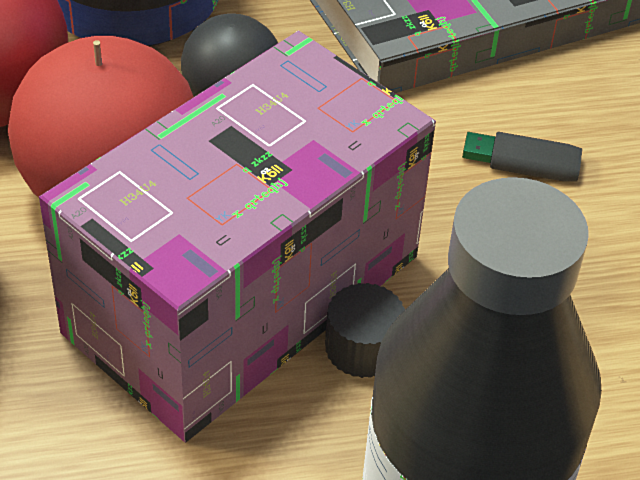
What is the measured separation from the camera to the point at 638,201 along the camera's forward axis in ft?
1.88

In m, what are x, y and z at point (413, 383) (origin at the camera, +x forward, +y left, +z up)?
(0.339, -0.022, -0.034)

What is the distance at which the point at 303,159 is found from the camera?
47.8cm

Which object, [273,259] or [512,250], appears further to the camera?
[273,259]

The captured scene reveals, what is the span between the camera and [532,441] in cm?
33.5

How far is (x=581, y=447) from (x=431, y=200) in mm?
231

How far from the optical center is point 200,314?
445mm

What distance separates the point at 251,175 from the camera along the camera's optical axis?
472 millimetres

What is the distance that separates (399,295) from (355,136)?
3.06 inches

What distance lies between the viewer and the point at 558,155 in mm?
579

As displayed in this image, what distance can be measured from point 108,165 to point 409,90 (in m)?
0.18

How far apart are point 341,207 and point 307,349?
0.218ft

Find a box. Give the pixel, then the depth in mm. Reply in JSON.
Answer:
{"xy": [236, 228], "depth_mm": 456}

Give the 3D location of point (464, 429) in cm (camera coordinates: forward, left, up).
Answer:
(33.3, -3.4, -4.5)

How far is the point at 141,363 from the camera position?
1.564 feet

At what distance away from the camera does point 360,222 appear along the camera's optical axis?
1.621ft

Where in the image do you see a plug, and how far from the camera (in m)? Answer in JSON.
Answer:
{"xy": [525, 155], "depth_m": 0.578}

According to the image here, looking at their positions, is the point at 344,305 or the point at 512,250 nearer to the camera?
the point at 512,250
